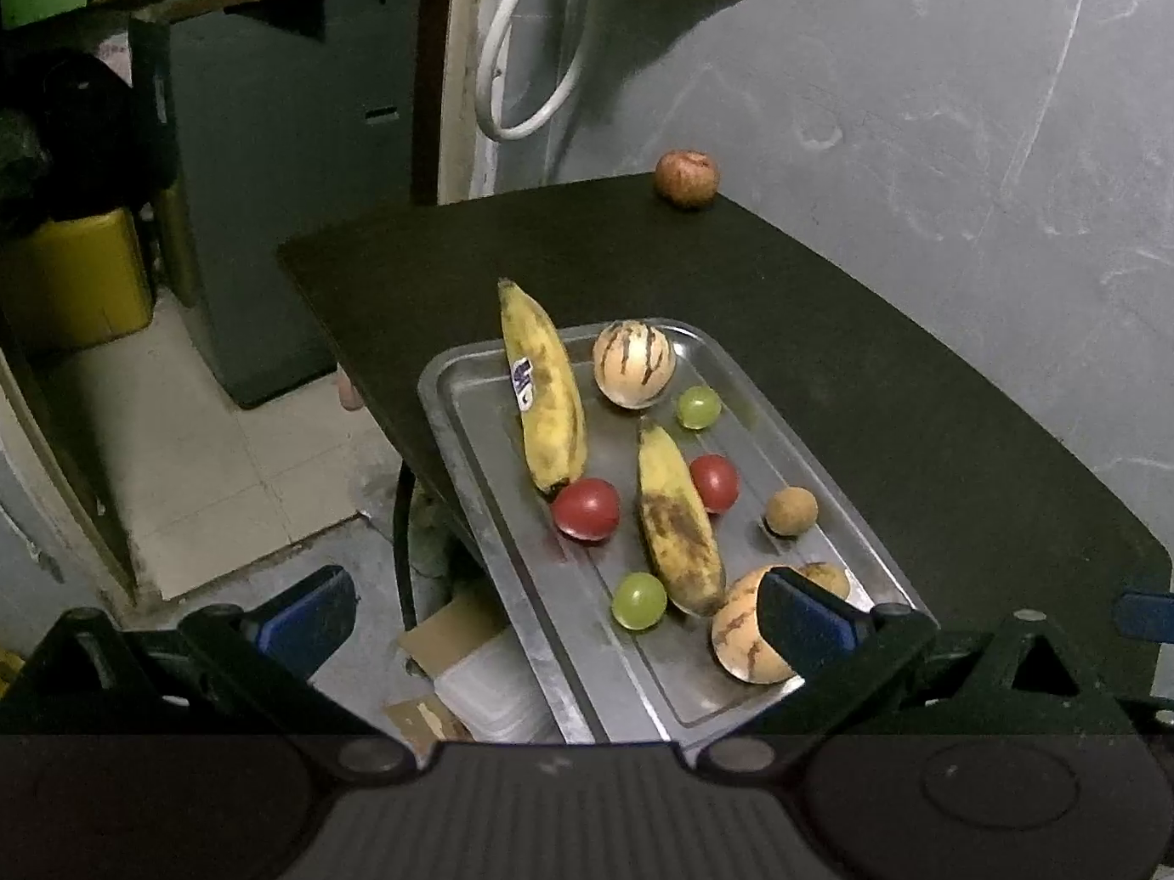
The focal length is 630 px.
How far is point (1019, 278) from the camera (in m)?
0.45
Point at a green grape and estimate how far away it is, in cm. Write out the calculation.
Pixel: (642, 600)
Opposite edges: (618, 622), (659, 581)
Span in the image = sqrt((659 - 618)^2 + (622 - 581)^2) = 58 px
Actual span: about 2.6 cm
Distance = focal length * actual span / span in the image = 630 * 2.6 / 58 = 28.2 cm
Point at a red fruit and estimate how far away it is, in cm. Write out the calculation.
Pixel: (712, 473)
Opposite edges: (705, 456), (729, 507)
Span in the image = sqrt((729 - 705)^2 + (507 - 456)^2) = 56 px
Actual span: about 3.1 cm
Distance = focal length * actual span / span in the image = 630 * 3.1 / 56 = 34.9 cm
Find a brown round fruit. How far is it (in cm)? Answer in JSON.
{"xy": [684, 173], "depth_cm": 59.2}
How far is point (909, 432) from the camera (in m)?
0.42
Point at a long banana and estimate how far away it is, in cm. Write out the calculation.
Pixel: (538, 362)
Opposite edges: (513, 389), (574, 378)
Span in the image = sqrt((574 - 513)^2 + (389 - 378)^2) = 62 px
Actual span: about 3.5 cm
Distance = focal length * actual span / span in the image = 630 * 3.5 / 62 = 35.6 cm
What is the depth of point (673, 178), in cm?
59.9
